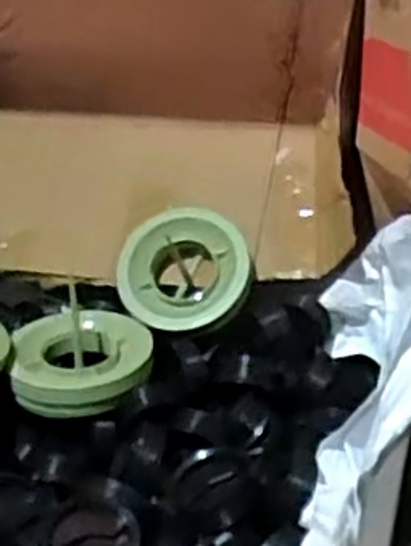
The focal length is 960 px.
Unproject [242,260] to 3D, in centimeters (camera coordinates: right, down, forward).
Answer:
(3.6, -1.3, 94.4)

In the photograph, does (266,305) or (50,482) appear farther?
(266,305)

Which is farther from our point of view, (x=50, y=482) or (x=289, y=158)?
(x=289, y=158)

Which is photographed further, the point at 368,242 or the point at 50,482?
the point at 368,242

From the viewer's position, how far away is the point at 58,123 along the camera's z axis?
1108 millimetres

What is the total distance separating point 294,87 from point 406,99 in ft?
0.808

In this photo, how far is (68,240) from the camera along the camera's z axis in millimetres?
1051

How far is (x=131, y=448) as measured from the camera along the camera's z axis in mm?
797

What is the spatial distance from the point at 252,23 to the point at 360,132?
0.948 ft

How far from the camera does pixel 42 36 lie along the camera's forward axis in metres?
1.182

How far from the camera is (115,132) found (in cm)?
108.2

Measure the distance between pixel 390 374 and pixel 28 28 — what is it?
64.8cm

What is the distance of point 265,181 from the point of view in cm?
102.6

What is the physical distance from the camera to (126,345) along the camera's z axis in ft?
2.907

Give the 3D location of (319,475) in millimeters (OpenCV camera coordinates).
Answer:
(92, 162, 789)

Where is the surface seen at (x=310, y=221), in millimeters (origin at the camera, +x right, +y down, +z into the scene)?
(108, -54, 989)

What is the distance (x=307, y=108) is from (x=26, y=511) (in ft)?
1.712

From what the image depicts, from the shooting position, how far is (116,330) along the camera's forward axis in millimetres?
920

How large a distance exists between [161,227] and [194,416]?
207 millimetres

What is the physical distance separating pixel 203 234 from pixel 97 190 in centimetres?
16.4

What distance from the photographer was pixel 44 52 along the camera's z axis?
3.903 ft
